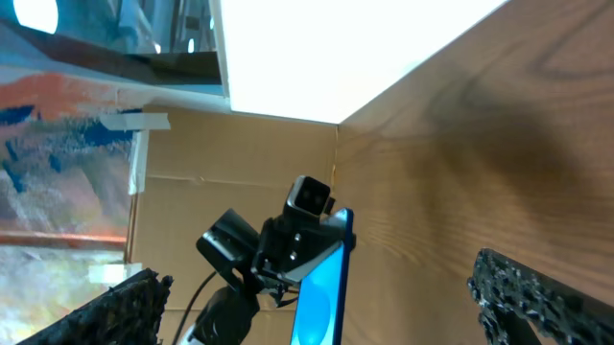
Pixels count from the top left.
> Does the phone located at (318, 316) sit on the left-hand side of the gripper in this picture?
No.
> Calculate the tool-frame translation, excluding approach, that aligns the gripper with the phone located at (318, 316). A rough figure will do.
Right by 1 cm, down by 16 cm.
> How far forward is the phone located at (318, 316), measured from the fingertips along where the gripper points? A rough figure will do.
12 cm.
